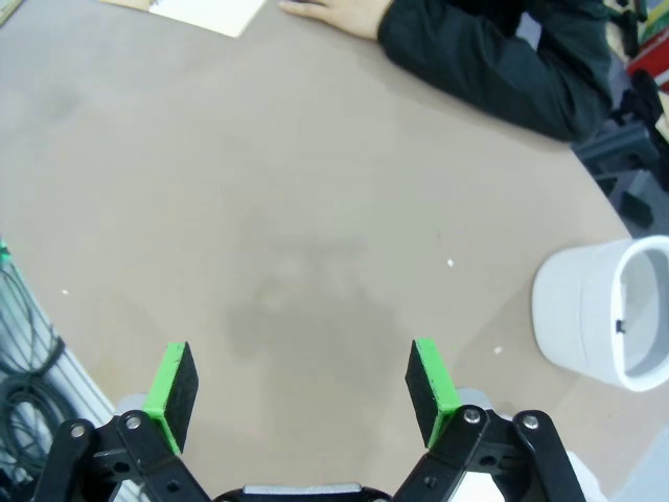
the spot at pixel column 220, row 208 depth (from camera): 36.8 centimetres.
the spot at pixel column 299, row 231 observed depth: 37.0 centimetres.
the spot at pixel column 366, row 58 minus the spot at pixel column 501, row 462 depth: 29.1 centimetres.
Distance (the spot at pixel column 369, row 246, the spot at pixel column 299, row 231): 7.0 centimetres.
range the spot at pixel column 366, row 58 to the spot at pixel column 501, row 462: 40.5 centimetres.
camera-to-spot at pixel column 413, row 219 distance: 37.5 centimetres.
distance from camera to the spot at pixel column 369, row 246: 37.2 centimetres.
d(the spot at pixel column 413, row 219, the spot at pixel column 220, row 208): 19.5 centimetres.
